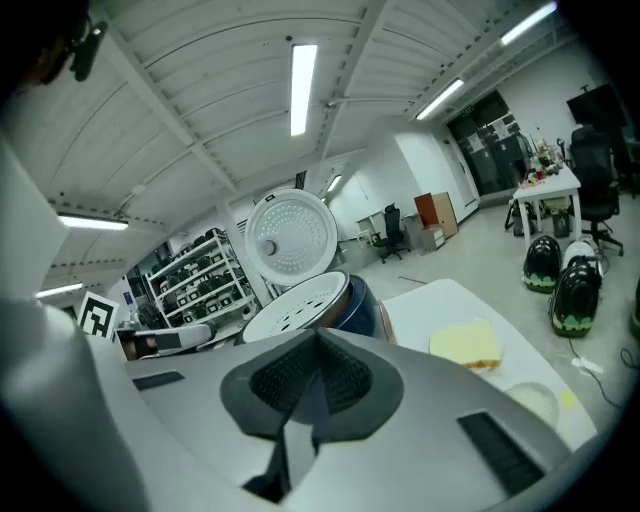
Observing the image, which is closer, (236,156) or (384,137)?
(236,156)

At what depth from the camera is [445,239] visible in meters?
2.392

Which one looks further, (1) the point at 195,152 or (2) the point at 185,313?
(2) the point at 185,313

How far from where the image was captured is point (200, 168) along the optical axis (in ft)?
6.152

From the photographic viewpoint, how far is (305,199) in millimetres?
389

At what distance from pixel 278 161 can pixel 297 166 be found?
42.6 centimetres

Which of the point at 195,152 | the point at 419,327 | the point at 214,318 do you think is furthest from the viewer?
the point at 214,318

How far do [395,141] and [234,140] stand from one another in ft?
9.571

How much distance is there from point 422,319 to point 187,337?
1.642 feet

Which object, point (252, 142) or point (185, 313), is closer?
point (252, 142)

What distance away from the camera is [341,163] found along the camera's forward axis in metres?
4.026

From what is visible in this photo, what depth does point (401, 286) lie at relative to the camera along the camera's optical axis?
1.842 meters

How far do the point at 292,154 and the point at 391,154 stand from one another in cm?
208.8

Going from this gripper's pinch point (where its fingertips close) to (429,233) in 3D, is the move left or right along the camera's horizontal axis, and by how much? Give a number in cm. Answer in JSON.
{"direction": "right", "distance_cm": 199.5}

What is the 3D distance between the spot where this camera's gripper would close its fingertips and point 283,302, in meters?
0.268

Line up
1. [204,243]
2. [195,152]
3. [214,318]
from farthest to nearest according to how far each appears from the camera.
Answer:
[214,318], [204,243], [195,152]

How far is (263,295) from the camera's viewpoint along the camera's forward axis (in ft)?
9.740

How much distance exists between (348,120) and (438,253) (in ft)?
9.435

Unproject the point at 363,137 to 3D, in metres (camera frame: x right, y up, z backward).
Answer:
(1.099, 2.763, -3.015)

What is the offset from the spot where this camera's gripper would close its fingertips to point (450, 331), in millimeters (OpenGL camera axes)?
(286, -112, -128)

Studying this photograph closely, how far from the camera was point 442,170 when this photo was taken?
8.402 ft

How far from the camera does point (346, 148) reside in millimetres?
3198

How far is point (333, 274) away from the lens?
0.319 meters

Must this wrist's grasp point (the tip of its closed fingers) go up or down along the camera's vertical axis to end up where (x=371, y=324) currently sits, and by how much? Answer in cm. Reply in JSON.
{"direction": "down", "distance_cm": 4.7}

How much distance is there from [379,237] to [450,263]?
1742 millimetres

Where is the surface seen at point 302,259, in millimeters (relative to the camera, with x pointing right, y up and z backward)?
(-41, -18, -414)

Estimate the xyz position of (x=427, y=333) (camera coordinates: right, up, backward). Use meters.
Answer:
(0.268, -0.196, -0.294)
